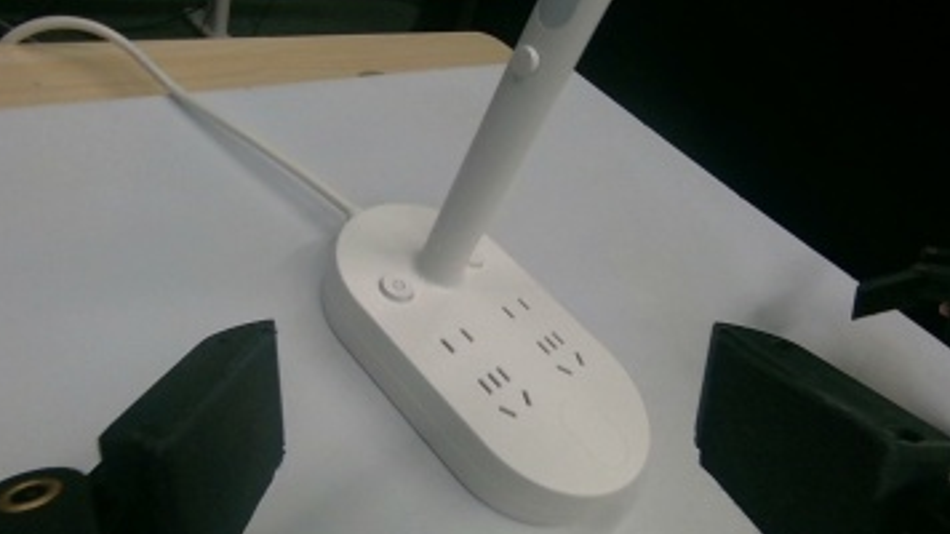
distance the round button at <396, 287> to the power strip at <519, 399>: 7.4 centimetres
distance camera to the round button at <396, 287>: 26.2 centimetres
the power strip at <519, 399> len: 17.0 centimetres
